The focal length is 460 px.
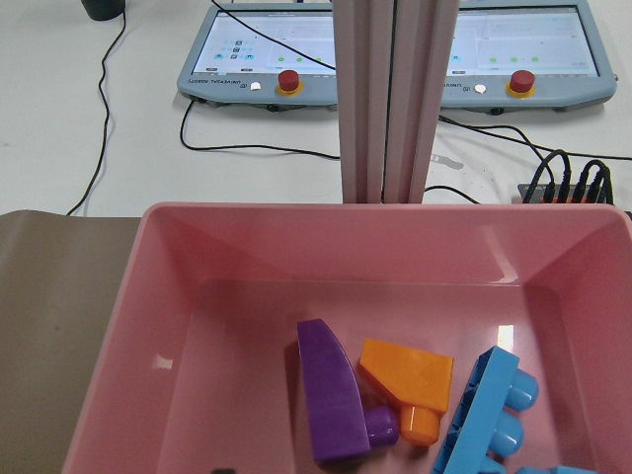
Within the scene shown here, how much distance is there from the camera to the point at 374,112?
0.909 feet

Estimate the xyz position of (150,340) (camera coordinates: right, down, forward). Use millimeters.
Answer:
(-117, 73, 320)

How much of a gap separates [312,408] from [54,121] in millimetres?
634

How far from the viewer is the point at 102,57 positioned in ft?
2.557

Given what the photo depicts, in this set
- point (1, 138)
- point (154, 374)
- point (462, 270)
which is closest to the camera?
point (154, 374)

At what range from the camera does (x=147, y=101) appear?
708mm

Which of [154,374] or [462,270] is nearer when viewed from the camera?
[154,374]

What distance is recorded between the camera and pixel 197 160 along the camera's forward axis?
632 millimetres

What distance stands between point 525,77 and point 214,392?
529 mm

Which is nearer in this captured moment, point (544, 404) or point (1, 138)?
point (544, 404)

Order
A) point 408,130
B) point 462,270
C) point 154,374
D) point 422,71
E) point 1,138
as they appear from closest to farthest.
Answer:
point 422,71
point 408,130
point 154,374
point 462,270
point 1,138

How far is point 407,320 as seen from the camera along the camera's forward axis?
36.7 centimetres

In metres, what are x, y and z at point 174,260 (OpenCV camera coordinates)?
(-0.111, 0.019, 0.356)

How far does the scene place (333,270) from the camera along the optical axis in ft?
1.235

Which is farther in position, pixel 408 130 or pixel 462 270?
pixel 462 270

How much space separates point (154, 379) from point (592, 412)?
1.003 feet

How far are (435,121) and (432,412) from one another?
188 mm

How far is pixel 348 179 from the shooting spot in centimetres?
33.4

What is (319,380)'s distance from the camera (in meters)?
0.316

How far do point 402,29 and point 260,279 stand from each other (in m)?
0.238

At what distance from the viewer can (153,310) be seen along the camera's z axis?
1.063 feet

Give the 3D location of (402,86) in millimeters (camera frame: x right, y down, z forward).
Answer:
(49, -85, 260)

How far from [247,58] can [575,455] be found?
0.634 metres
